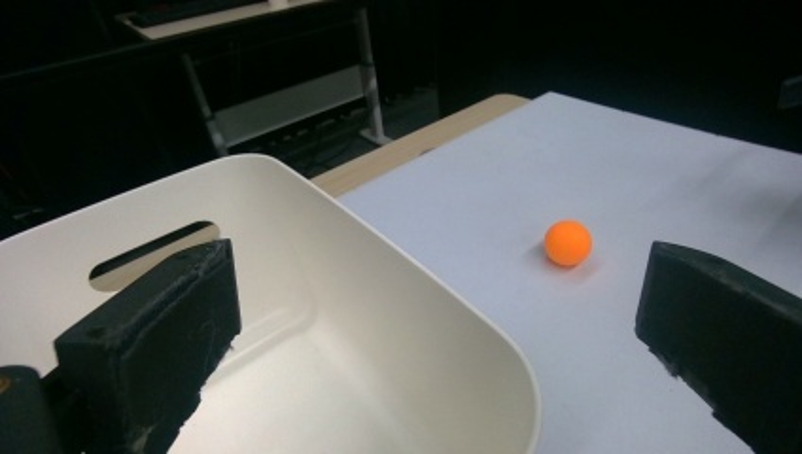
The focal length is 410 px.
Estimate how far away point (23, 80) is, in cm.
91.3
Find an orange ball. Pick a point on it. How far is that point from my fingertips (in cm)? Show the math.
Where the fingertips would meet: at (436, 254), depth ≈ 11.4 cm
Orange ball: at (570, 241), depth ≈ 35.4 cm
Ahead = object depth - fingertip depth = 35.4 - 11.4 = 24.0 cm
Right of the fingertips ≈ 13.6 cm
Down from the fingertips ≈ 0.5 cm
Distance = √(ahead² + right² + down²) = √(24.0² + 13.6² + 0.5²) = 27.6 cm
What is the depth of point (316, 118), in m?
2.309
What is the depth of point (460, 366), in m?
0.183
